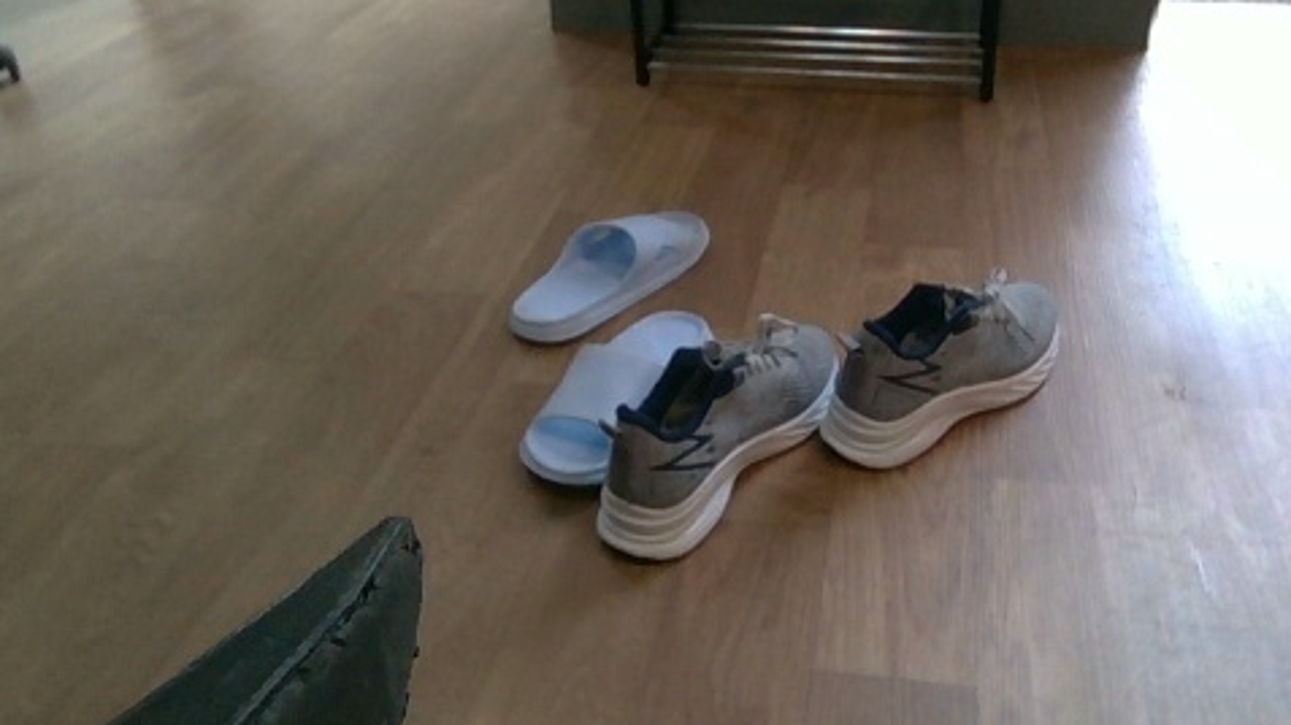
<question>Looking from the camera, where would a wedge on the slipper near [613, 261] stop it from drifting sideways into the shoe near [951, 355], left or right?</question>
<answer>right</answer>
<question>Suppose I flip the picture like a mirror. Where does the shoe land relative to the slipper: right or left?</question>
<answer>left</answer>
